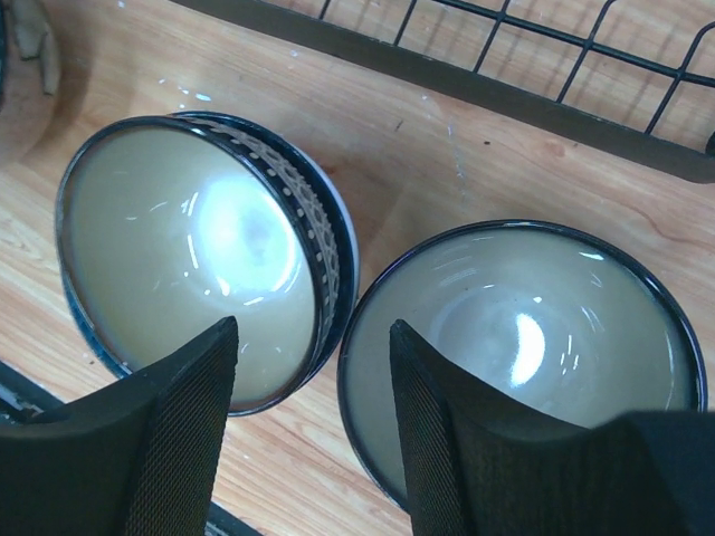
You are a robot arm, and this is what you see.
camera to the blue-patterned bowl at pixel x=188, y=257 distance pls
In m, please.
0.205 m
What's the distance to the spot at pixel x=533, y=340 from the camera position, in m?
0.212 m
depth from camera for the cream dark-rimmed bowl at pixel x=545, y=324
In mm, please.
204 mm
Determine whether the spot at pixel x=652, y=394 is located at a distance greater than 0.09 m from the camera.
Yes
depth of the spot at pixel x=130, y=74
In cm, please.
25.6 cm
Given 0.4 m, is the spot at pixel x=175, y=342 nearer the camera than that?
Yes
